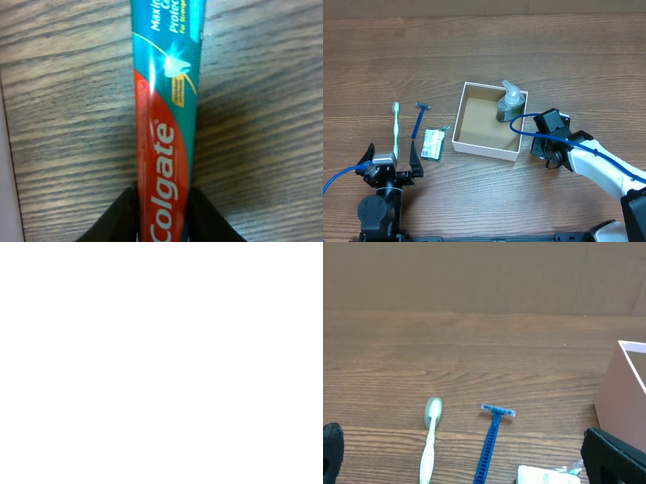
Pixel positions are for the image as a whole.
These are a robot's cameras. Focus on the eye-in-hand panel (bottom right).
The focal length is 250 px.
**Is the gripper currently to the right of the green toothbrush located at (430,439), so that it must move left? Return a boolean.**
True

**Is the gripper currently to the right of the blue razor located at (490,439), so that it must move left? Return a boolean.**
False

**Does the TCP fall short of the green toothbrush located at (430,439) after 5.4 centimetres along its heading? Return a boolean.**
True

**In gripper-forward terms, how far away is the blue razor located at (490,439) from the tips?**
Estimated 13.8 centimetres.

